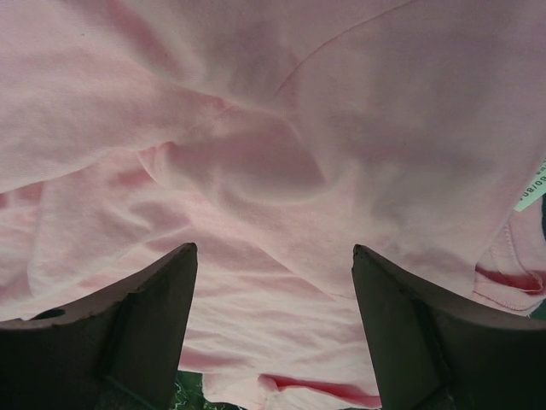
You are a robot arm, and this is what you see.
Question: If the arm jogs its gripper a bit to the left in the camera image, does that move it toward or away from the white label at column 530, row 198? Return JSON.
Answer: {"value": "away from"}

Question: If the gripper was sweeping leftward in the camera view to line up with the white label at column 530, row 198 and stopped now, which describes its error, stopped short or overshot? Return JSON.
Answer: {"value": "overshot"}

